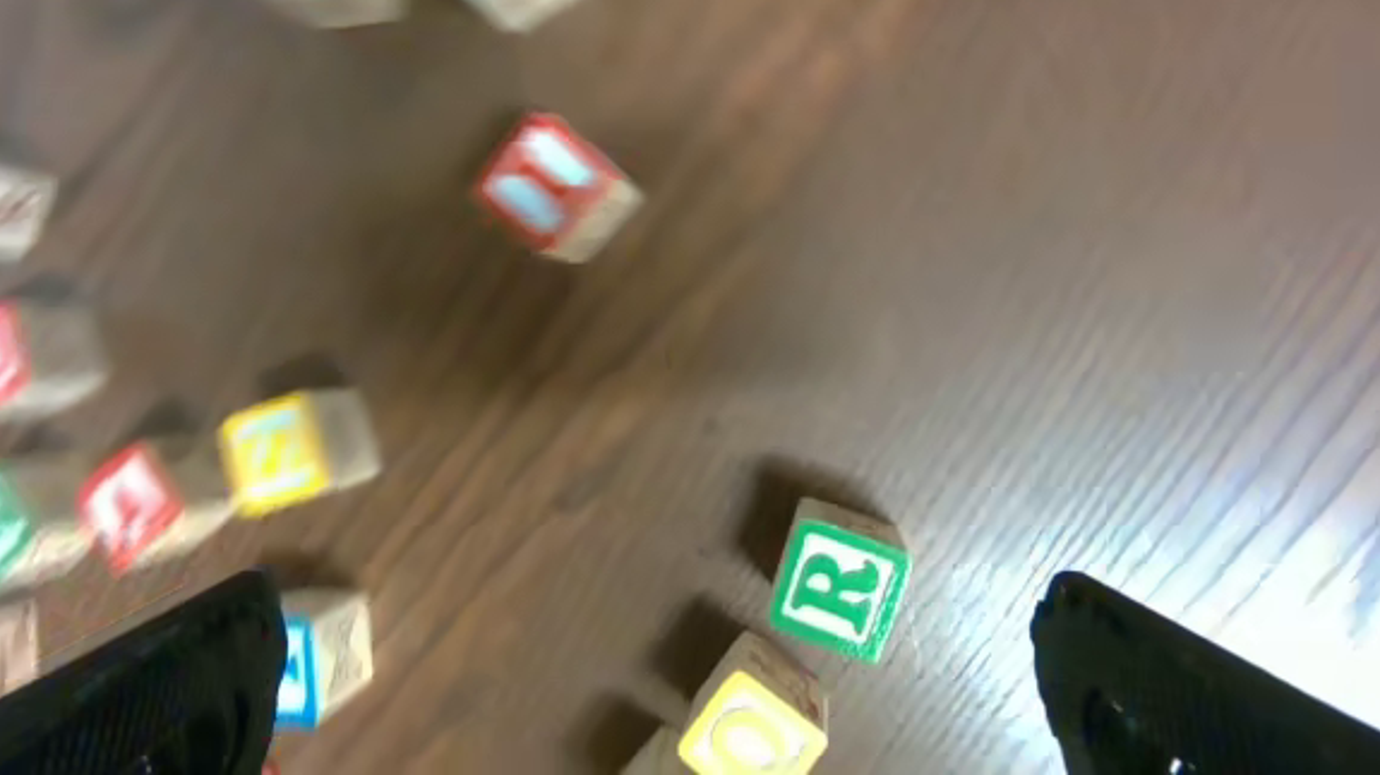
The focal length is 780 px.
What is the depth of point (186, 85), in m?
0.28
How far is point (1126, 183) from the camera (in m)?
0.22
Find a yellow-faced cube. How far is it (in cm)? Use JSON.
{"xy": [754, 730], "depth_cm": 20.3}
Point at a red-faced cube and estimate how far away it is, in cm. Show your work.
Position in the image: (558, 190)
Opposite edges: (505, 145), (608, 238)
Size in pixels = √((608 - 505)² + (238 - 145)²) = 139 px
Physical size ≈ 4.0 cm
Distance from the camera = focal length × physical size / size in pixels = 780 × 4.0 / 139 = 22.4 cm
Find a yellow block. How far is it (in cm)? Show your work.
Position in the image: (270, 435)
Opposite edges: (260, 405), (289, 504)
Size in pixels = √((289 - 260)² + (504 - 405)²) = 103 px
Physical size ≈ 3.1 cm
Distance from the camera = focal length × physical size / size in pixels = 780 × 3.1 / 103 = 23.5 cm
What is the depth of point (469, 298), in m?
0.25
